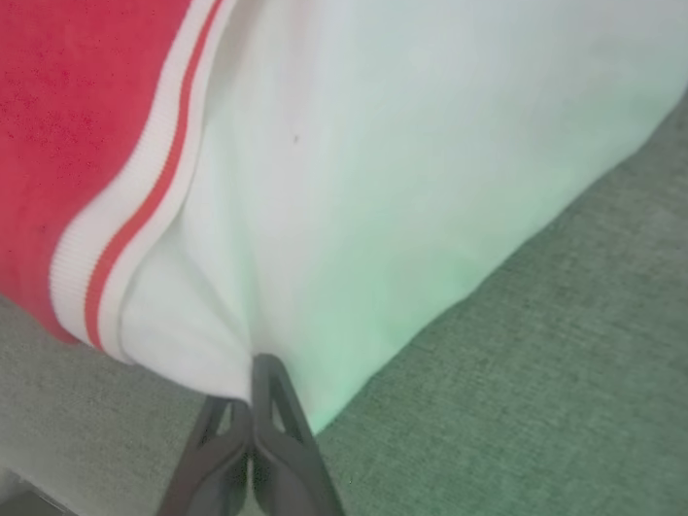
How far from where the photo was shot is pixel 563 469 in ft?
0.45

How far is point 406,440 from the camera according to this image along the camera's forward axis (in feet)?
0.46

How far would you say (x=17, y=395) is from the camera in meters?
0.16

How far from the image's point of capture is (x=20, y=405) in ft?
0.53

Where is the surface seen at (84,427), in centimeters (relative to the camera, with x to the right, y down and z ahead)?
(-9.4, 6.2, 15.8)

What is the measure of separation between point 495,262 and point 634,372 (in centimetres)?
4.4

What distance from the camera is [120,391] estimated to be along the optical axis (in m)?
0.15

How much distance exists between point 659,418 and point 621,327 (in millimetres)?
24

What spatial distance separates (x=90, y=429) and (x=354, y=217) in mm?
128

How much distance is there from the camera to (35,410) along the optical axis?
0.16 meters

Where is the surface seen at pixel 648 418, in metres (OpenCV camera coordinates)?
(0.074, 0.040, 0.132)

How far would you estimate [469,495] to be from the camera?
14.0 cm

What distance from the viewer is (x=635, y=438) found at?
0.13 meters

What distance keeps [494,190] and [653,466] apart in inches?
3.27

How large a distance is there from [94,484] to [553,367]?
15.7 cm

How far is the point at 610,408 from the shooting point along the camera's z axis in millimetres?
133

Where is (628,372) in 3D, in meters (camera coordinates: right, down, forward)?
(0.068, 0.028, 0.131)

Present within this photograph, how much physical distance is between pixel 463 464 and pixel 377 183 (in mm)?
84
